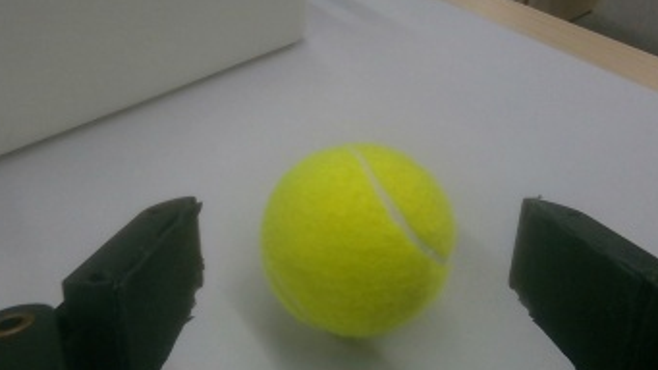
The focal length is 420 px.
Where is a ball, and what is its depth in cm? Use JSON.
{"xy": [356, 239], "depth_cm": 11.9}
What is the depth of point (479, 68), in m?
0.28
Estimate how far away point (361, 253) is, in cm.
11.8
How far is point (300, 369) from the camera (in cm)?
15.2
